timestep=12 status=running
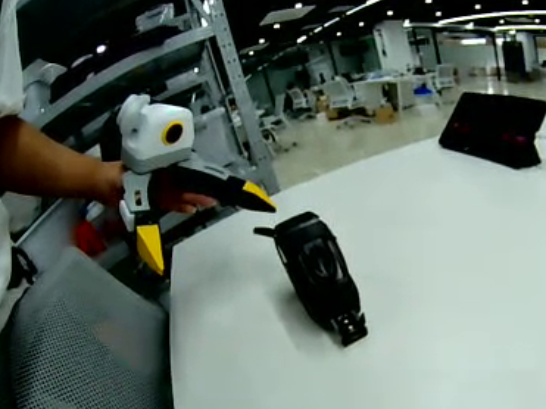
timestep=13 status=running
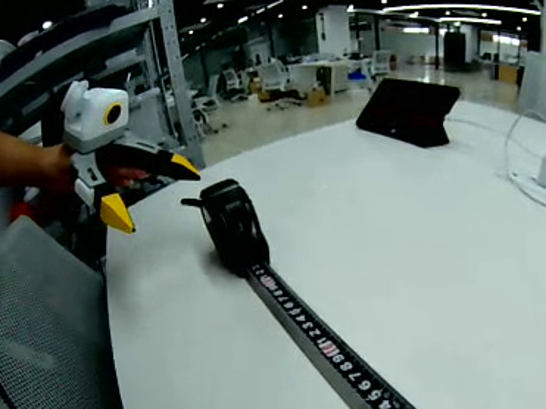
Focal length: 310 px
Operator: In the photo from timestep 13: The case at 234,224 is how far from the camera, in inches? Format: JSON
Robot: {"value_in": 11.7}
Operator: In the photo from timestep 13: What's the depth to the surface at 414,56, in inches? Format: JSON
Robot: {"value_in": 201.5}
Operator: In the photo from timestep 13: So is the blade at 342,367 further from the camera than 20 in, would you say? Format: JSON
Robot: {"value": false}
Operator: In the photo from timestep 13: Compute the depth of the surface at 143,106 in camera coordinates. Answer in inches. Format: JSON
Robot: {"value_in": 45.1}
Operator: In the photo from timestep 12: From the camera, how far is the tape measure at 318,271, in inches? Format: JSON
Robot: {"value_in": 9.3}
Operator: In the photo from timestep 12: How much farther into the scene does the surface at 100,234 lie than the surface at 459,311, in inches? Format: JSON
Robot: {"value_in": 34.1}
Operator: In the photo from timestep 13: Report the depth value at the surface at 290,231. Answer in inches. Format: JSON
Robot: {"value_in": 13.9}
